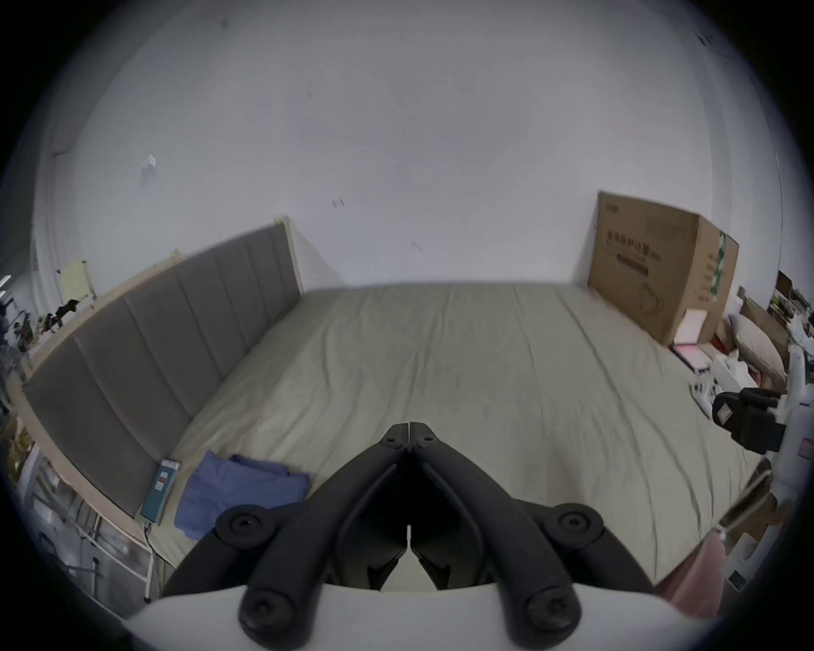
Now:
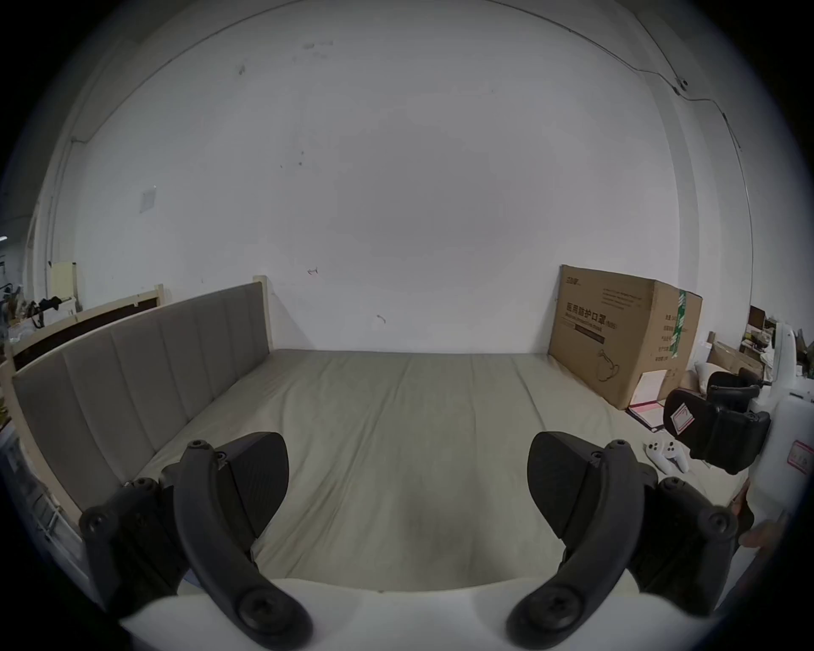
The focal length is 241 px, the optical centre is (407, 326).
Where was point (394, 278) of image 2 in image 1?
[428, 203]
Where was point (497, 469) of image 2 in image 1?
[561, 398]
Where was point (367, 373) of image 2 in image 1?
[409, 304]
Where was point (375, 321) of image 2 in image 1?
[411, 250]
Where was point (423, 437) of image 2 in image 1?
[481, 365]
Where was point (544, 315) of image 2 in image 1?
[584, 243]
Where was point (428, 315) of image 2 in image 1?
[467, 241]
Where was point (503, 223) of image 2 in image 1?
[540, 145]
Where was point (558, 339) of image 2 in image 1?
[599, 269]
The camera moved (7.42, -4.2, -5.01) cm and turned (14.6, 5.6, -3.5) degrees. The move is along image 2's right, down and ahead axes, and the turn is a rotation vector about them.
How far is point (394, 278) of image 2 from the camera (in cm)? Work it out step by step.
Match in image 1: (428, 203)
Lens distortion: too large to triangulate
Depth: about 108.9 cm
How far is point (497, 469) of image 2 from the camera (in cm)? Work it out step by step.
Match in image 1: (561, 398)
Lens distortion: too large to triangulate
Depth: about 47.2 cm
